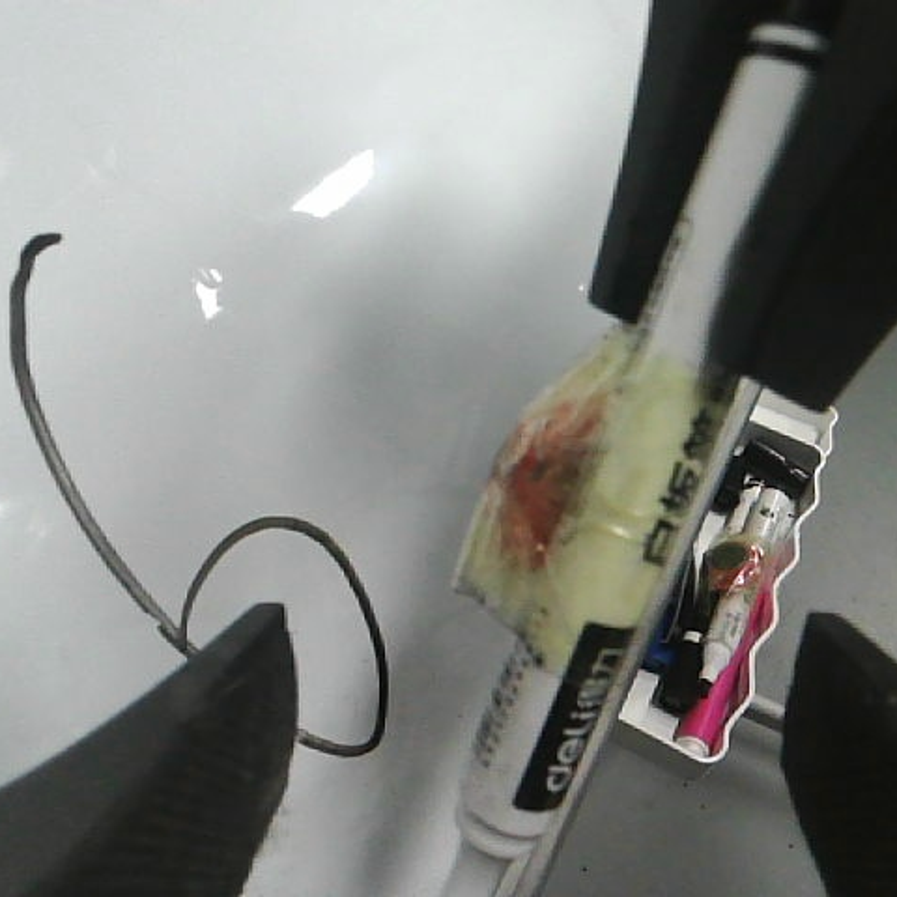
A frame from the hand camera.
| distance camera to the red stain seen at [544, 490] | 11 cm. |
